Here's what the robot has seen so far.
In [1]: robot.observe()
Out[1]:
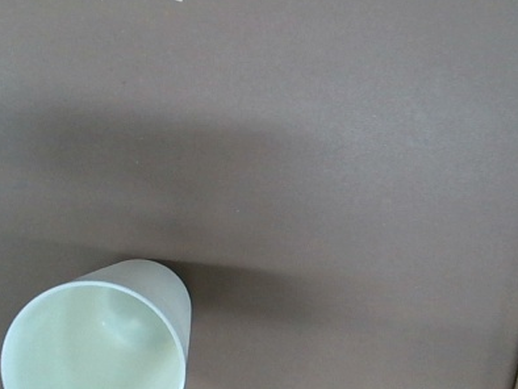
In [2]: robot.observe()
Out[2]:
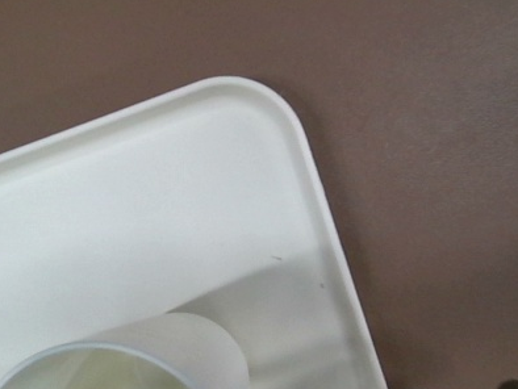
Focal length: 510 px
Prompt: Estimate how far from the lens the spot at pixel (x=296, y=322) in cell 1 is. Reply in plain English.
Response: Approximately 288mm.

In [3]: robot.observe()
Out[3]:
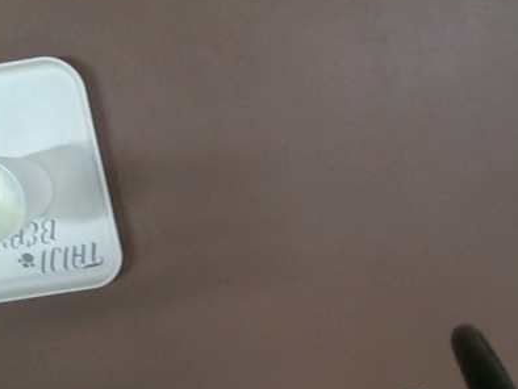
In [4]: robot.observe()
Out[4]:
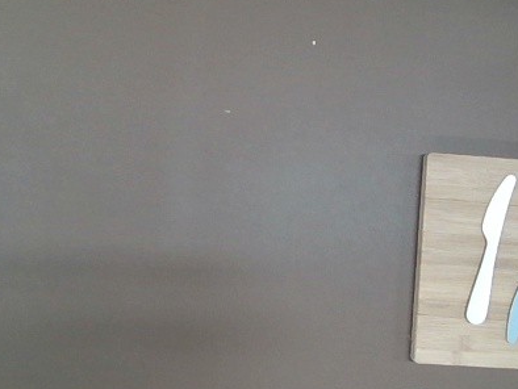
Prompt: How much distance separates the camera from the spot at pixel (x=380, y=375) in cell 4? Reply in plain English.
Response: That's 566mm.

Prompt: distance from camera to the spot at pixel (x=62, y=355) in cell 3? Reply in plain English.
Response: I'd estimate 530mm.

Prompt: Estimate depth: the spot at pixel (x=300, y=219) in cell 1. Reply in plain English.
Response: Depth: 282mm.

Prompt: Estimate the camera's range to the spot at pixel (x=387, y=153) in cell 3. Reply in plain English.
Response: Approximately 486mm.

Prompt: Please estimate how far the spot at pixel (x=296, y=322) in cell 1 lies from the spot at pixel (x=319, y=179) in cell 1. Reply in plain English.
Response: Around 83mm, point to point.

